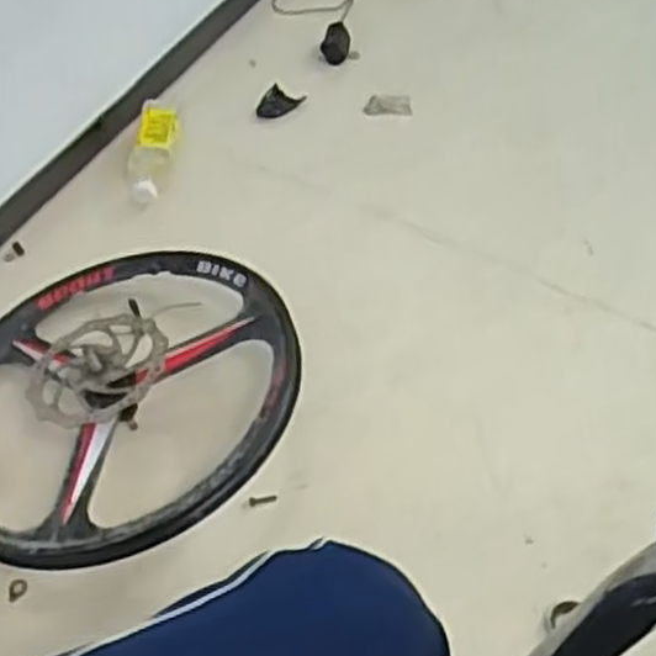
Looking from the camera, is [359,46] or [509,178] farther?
[359,46]

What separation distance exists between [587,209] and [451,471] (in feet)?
1.45

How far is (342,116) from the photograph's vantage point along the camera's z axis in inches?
55.33

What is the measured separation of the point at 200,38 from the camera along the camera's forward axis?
1.54m

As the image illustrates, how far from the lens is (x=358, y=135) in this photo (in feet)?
4.53

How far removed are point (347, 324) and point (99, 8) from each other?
21.95 inches

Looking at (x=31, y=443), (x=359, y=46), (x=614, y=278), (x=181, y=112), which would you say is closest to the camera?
(x=31, y=443)

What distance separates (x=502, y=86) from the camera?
1.47 meters

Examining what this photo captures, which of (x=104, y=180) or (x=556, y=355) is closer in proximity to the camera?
(x=556, y=355)

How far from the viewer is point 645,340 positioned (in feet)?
3.46

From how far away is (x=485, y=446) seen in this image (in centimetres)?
107.1

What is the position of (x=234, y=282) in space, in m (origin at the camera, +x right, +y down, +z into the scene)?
(-0.109, -0.053, 1.128)

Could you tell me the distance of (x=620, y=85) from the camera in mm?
1546

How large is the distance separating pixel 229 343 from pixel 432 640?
2.037ft

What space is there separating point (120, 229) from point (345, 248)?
1.033 ft

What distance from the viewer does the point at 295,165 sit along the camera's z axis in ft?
4.36

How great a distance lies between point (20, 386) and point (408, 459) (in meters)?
0.46

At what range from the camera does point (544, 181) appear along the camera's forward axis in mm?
1308

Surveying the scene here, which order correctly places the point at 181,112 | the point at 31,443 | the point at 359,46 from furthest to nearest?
1. the point at 359,46
2. the point at 181,112
3. the point at 31,443

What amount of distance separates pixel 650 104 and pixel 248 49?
0.65 m

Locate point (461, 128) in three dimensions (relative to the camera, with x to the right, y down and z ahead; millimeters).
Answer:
(195, -291, 1390)

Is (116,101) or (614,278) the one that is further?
(116,101)

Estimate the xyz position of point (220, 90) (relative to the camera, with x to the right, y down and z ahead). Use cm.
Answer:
(-16.0, -35.3, 142.7)
